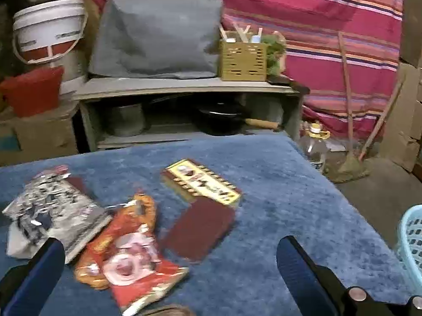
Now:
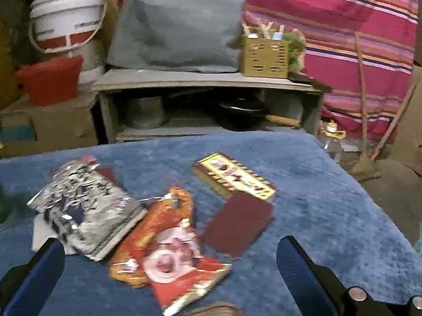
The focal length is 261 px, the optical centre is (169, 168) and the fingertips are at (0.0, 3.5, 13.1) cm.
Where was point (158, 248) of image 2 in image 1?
[117, 252]
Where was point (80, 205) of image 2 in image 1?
[48, 213]
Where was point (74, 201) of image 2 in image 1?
[43, 209]
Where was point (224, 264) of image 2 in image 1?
[181, 268]
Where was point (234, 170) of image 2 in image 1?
[200, 175]
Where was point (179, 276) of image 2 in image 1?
[138, 279]
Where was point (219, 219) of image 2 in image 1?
[181, 225]
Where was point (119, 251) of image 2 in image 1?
[84, 255]
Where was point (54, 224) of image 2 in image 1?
[25, 230]
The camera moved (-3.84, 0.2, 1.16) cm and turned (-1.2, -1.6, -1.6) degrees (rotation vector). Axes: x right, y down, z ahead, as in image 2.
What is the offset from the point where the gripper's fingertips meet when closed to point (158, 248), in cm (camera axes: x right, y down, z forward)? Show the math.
Same point in image 1: (117, 252)
Lens distortion: too large to triangulate
Depth by eye ≈ 25.8 cm
Right of the camera ≈ -1.1 cm
Down from the camera ≈ 8.3 cm
Offset = (right, down, depth) - fingertips = (-1.1, 8.3, 25.8) - (0.0, 3.5, 13.1) = (-1.1, 4.8, 12.7) cm
Between the fingers? no
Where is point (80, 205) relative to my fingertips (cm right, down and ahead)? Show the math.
Same point in image 1: (48, 213)
Lens distortion: too large to triangulate
Depth by eye ≈ 28.7 cm
Right of the camera ≈ -10.3 cm
Down from the camera ≈ 4.4 cm
Offset = (right, down, depth) - fingertips = (-10.3, 4.4, 28.7) - (0.0, 3.5, 13.1) = (-10.3, 0.9, 15.6) cm
Between the fingers? no
